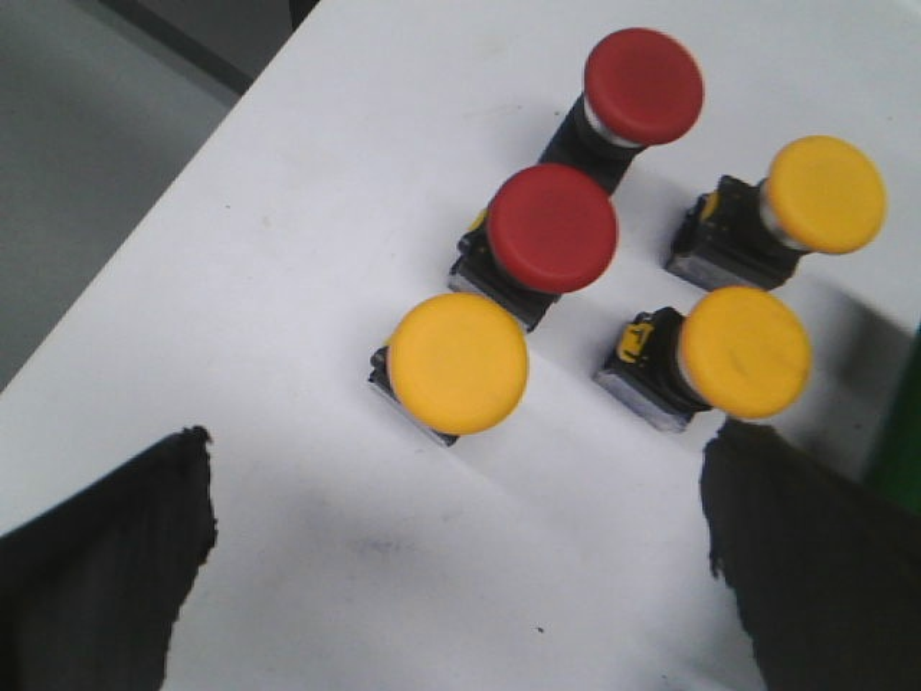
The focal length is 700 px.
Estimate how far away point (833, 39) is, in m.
0.319
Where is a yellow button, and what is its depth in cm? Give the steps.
Location: (458, 351)
Edge pixels: (387, 364), (527, 364)
Size in the image = 527 - 387 = 140 px
Real size ~ 3.8 cm
Depth = focal length * real size / size in the image = 700 * 3.8 / 140 = 19.0 cm
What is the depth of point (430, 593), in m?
0.246
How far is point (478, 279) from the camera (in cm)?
24.0
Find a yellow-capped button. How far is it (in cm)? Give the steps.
Location: (743, 341)
Edge pixels: (698, 305), (794, 400)
Size in the image = sqrt((794 - 698)**2 + (400 - 305)**2) = 135 px
Real size ~ 3.8 cm
Depth = focal length * real size / size in the image = 700 * 3.8 / 135 = 19.7 cm
